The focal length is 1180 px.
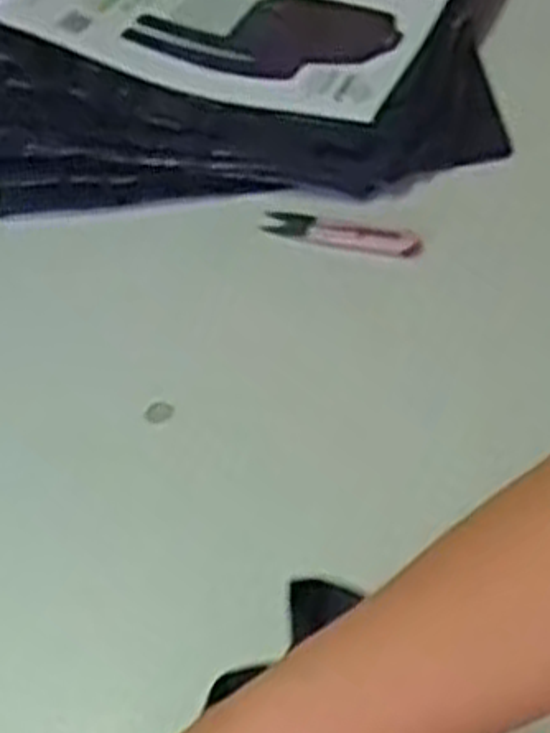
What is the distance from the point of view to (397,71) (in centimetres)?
79.7

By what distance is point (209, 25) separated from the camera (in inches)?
34.26

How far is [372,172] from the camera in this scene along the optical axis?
76.9 centimetres

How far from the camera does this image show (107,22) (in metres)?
0.869

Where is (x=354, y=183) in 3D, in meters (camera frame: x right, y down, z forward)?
(0.052, -0.117, 0.765)

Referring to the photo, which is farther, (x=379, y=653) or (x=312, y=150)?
(x=312, y=150)

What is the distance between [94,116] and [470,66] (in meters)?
0.257

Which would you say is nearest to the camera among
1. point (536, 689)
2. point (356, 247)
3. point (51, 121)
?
point (536, 689)

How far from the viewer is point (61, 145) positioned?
2.628 ft

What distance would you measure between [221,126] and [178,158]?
3.7cm

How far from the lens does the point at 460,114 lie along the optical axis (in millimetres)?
798

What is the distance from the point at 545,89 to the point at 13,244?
0.358 meters

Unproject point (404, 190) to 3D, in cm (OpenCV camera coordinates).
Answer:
(8.4, -11.3, 76.3)

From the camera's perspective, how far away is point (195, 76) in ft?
2.737

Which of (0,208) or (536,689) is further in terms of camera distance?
(0,208)

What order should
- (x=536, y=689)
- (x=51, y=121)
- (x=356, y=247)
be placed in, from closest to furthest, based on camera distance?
(x=536, y=689) → (x=356, y=247) → (x=51, y=121)

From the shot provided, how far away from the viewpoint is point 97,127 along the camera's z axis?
80.4 cm

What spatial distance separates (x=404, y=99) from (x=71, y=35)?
240mm

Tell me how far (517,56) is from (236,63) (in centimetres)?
19.6

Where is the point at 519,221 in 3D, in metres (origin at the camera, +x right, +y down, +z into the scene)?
(0.154, -0.091, 0.736)

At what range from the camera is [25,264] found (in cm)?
76.3

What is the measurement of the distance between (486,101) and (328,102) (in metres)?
0.108

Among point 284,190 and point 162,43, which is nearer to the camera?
point 284,190
